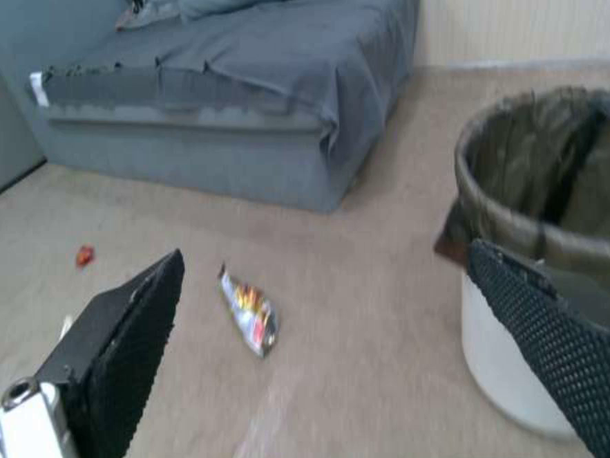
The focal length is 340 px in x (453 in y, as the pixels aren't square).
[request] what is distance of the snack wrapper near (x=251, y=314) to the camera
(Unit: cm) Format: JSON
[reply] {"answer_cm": 64}
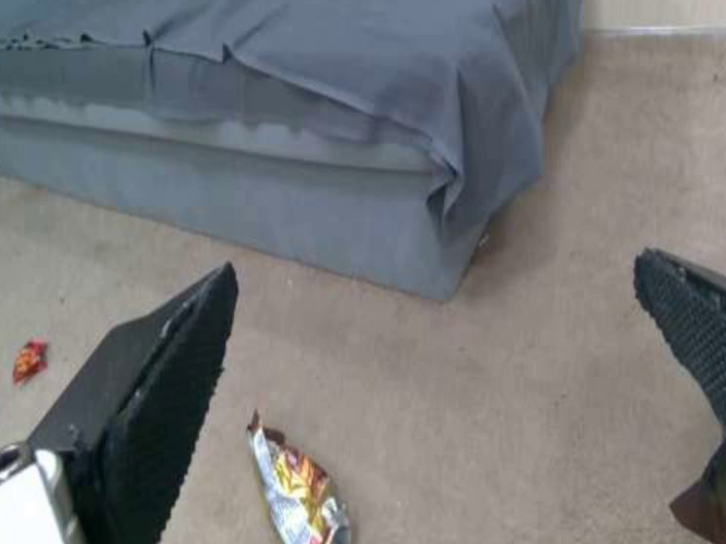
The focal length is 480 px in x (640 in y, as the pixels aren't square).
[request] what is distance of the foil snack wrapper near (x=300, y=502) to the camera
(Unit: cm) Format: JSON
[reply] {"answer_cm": 55}
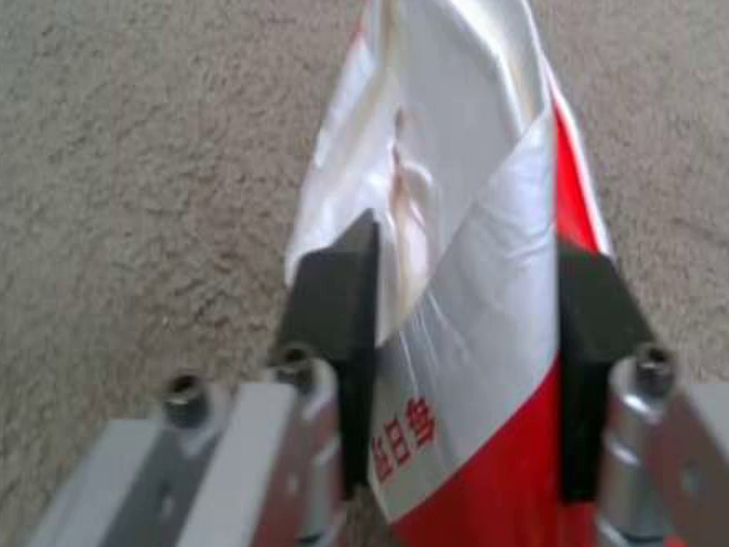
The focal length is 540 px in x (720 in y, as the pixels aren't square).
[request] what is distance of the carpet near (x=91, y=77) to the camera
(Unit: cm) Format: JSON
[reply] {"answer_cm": 19}
